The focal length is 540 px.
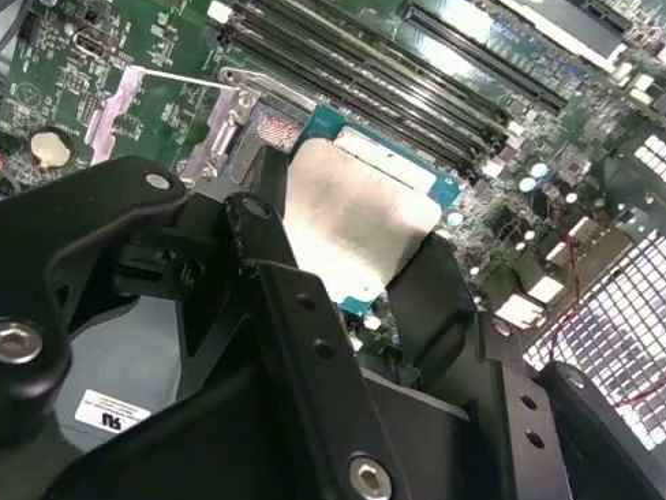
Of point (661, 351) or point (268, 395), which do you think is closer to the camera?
point (268, 395)

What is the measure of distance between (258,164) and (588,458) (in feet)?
0.322

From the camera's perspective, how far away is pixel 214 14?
22.8 cm

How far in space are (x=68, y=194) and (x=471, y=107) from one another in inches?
8.71

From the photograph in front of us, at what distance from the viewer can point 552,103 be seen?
26.0cm

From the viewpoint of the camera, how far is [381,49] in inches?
9.97

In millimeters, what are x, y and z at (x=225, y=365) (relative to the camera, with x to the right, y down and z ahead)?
(-18, 20, 92)

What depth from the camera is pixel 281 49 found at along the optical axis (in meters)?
0.253

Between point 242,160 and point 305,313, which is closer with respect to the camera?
point 305,313

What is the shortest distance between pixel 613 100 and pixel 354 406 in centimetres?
25.7

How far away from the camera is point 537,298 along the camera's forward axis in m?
0.304

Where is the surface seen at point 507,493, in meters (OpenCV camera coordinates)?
(0.024, 0.033, 0.074)

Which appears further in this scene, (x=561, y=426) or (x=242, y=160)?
(x=242, y=160)

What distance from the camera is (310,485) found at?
0.062m

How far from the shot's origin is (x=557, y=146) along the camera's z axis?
0.925 feet

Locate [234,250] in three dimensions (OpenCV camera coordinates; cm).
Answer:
(-1.8, 0.0, 9.9)

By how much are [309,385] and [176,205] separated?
0.049 metres

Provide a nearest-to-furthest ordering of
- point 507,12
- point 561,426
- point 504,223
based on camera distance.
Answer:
point 561,426, point 507,12, point 504,223

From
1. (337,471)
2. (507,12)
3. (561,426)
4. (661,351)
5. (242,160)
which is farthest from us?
(242,160)

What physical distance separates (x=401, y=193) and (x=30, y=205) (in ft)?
0.296

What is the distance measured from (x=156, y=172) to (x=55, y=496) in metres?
0.067

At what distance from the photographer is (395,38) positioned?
251mm

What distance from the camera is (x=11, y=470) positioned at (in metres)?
0.057
